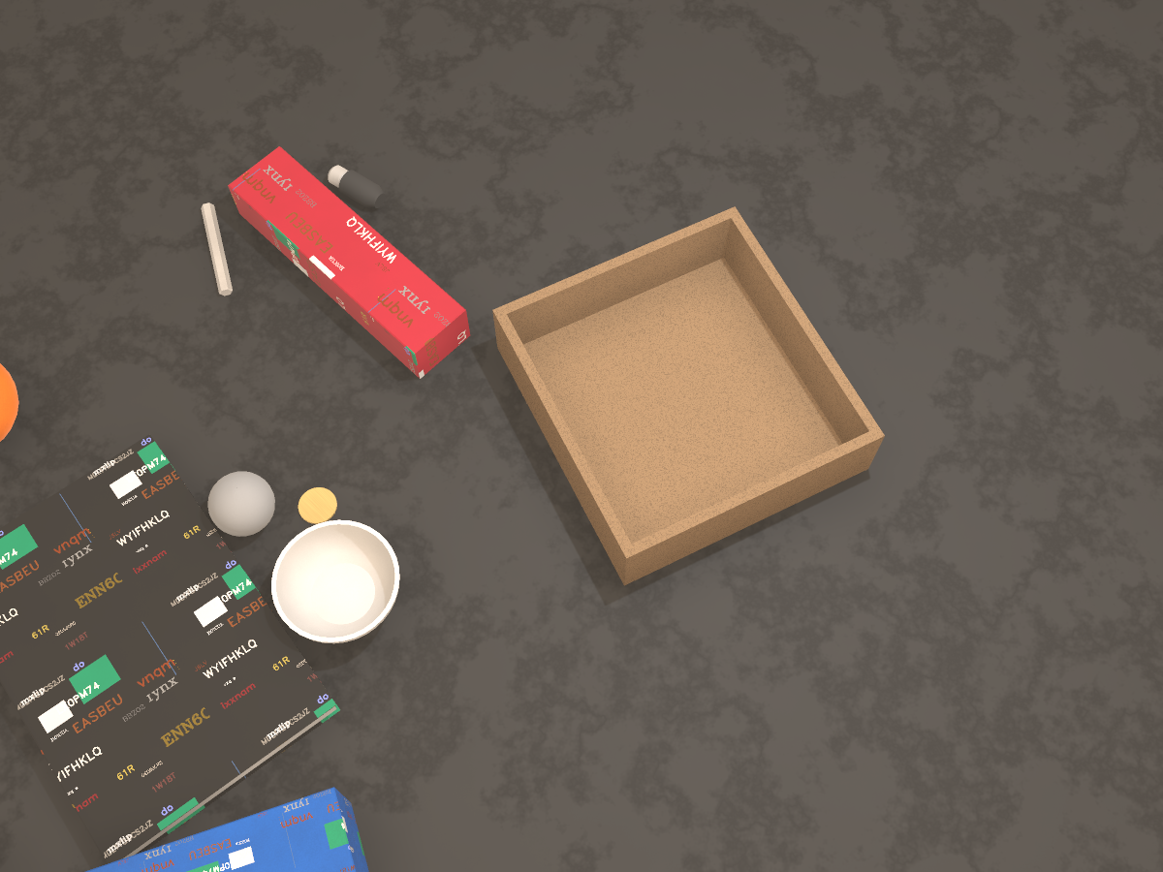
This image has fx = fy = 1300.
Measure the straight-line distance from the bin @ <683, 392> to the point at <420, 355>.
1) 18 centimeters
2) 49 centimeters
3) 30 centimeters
1

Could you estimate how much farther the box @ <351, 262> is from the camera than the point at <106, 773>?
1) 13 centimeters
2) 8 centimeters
1

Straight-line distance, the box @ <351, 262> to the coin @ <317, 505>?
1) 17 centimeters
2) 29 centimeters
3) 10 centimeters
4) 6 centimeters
1

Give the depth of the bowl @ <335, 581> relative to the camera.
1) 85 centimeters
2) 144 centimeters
1

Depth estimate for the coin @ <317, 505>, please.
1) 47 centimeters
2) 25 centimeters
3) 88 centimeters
3

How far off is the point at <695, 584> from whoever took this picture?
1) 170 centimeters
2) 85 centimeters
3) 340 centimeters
2

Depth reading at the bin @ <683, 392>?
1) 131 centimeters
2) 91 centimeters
2

